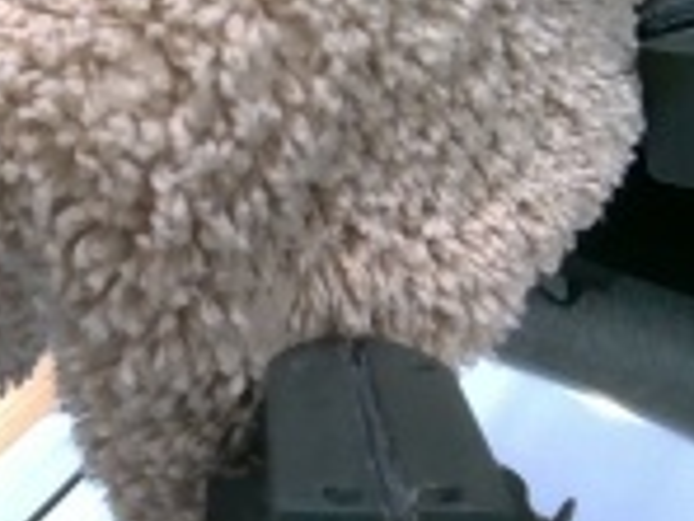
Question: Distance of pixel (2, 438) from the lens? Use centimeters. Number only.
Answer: 41.7

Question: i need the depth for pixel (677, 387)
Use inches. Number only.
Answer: 52.0

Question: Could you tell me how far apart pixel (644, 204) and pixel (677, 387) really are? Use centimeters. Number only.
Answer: 23.5

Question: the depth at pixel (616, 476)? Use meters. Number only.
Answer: 0.400

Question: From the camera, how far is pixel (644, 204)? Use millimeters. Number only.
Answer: 1347

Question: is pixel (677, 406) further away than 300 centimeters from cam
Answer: Nope.

